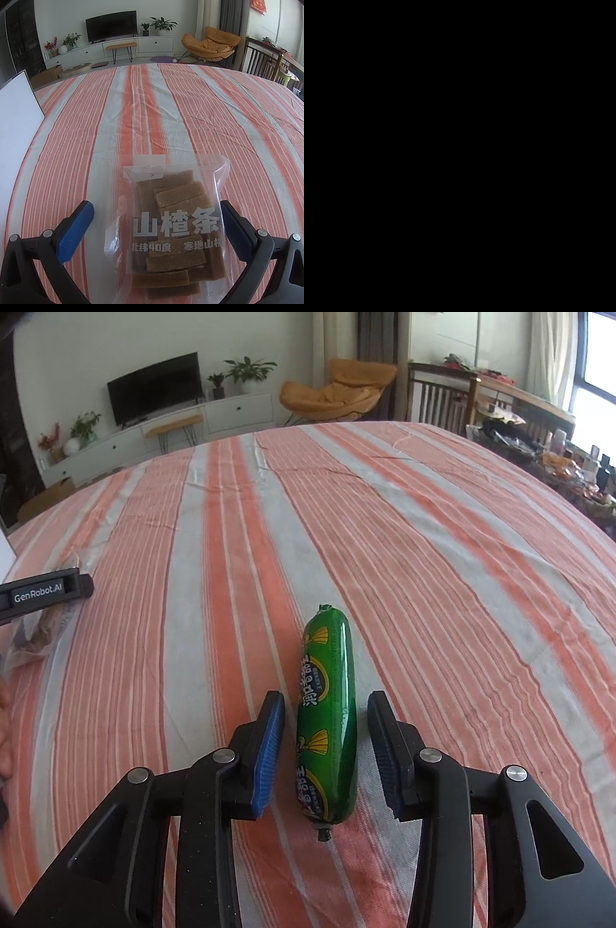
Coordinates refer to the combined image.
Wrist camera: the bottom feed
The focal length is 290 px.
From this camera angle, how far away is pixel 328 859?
8.3 cm

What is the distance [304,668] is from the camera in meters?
0.116

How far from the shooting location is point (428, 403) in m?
1.537

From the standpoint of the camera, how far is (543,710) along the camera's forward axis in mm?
111

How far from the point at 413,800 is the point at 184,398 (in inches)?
117.58

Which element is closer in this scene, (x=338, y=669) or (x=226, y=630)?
(x=338, y=669)

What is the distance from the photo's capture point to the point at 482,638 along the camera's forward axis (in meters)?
0.143

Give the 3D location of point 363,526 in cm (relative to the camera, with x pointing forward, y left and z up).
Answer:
(21.7, -4.3, 7.3)

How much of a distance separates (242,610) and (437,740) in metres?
0.125

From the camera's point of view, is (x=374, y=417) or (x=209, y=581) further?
(x=374, y=417)

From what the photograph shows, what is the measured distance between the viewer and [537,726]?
106 millimetres

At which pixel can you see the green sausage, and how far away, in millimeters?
[326,715], 98 millimeters

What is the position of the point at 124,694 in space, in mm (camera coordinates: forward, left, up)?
(133, 101, -40)

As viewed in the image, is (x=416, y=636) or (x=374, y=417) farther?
(x=374, y=417)

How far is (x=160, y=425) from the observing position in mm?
1890

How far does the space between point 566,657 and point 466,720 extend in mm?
93

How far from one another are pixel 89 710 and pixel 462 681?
7.97 inches

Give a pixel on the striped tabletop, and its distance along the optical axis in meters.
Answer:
(468,597), 0.164 meters

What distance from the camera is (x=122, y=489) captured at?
13.46 inches
